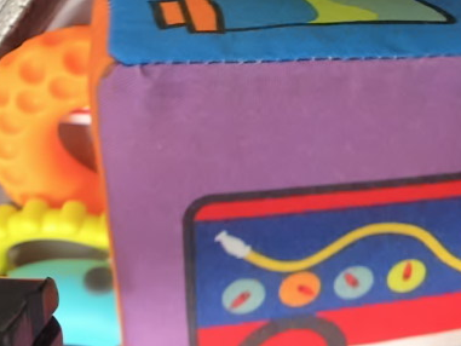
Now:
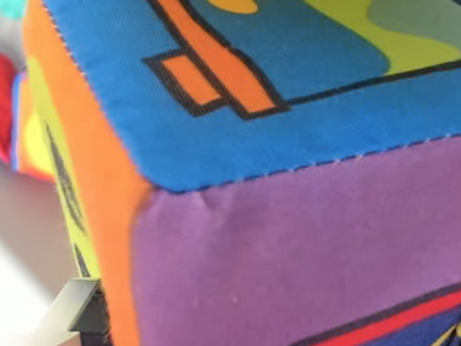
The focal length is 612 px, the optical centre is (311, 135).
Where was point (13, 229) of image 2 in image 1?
out of view
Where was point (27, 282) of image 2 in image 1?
out of view
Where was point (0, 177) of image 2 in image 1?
out of view
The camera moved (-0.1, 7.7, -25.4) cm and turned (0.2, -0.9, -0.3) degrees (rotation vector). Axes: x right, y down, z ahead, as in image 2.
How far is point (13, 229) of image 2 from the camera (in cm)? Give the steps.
In image 1: out of view, so can't triangulate
Depth ≈ 43.6 cm
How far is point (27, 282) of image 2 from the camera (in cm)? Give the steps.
In image 1: out of view, so can't triangulate
Depth ≈ 43.0 cm
